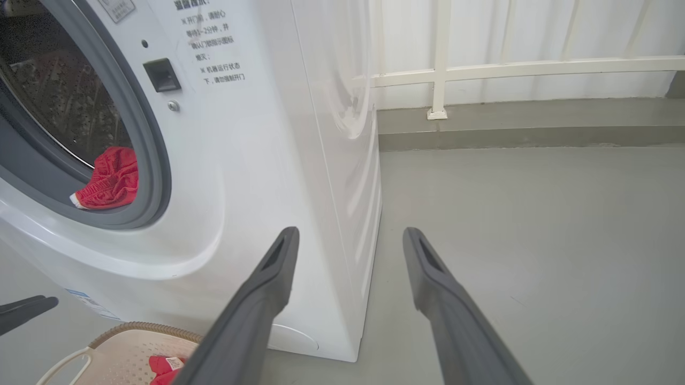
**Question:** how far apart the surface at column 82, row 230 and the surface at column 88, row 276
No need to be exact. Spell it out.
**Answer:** Eleven centimetres.

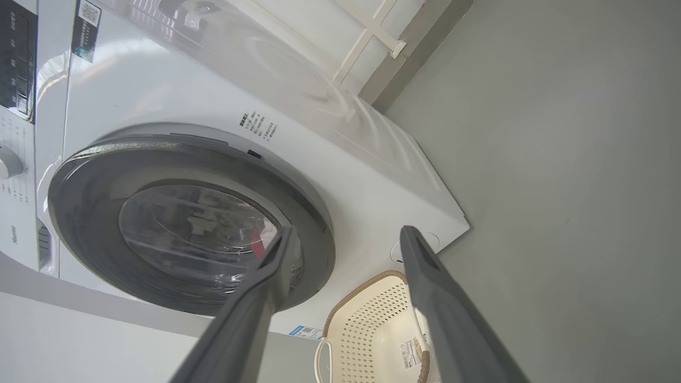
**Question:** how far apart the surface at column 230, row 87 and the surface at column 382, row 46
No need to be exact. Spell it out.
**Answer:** One hundred twelve centimetres.

